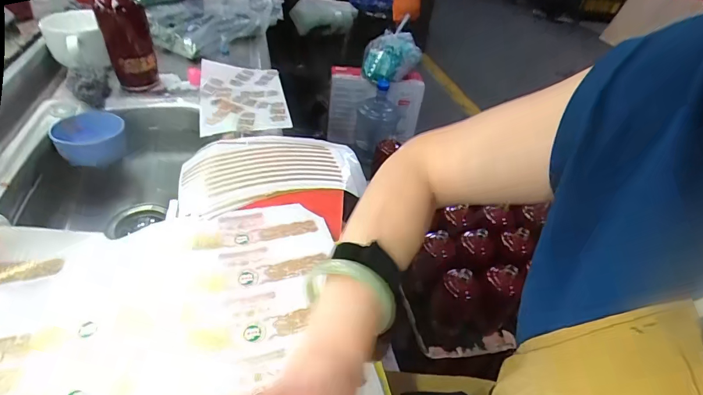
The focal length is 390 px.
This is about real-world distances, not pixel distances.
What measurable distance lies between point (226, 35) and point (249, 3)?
16.7 centimetres

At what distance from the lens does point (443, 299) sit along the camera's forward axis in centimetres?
79.9

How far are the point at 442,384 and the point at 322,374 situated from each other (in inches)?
12.04

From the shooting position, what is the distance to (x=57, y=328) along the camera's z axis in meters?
0.371

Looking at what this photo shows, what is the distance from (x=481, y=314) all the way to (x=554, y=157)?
634 millimetres

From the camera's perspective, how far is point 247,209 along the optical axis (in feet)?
1.726

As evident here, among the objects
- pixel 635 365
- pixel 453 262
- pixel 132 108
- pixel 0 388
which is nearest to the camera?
pixel 635 365

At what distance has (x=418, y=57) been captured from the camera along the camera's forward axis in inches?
89.25

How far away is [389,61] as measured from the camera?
1.944m

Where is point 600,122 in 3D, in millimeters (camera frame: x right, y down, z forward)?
(140, -42, 220)

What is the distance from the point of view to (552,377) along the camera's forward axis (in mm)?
230

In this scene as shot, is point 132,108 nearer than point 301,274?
No

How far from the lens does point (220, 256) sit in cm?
45.2

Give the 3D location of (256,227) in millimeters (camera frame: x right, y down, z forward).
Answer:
(-123, 38, 501)

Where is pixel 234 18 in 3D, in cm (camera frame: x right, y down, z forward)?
(-30.3, -46.6, 101.1)

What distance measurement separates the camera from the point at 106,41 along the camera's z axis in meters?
0.731

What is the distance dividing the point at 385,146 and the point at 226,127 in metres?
0.559

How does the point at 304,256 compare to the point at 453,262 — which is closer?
the point at 304,256

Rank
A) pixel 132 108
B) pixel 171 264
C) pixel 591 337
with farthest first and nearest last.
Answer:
pixel 132 108, pixel 171 264, pixel 591 337

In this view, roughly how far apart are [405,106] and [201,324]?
1807 mm

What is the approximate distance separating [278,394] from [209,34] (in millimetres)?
978

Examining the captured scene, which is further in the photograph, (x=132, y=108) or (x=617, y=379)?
(x=132, y=108)

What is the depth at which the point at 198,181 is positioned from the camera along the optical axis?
1.837 ft
